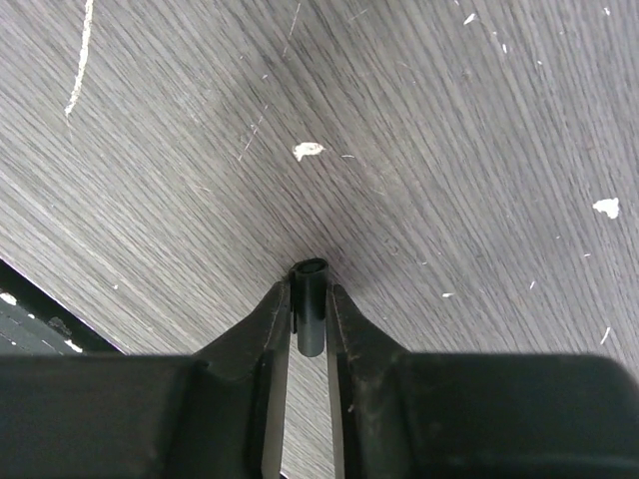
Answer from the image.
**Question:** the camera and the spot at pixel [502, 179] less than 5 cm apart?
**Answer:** No

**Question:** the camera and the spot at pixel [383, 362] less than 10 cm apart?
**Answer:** Yes

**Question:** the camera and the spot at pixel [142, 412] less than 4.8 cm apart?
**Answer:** Yes

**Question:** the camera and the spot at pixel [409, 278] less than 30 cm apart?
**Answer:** Yes

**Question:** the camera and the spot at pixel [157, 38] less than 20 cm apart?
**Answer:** Yes

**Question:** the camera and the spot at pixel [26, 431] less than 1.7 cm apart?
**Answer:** No

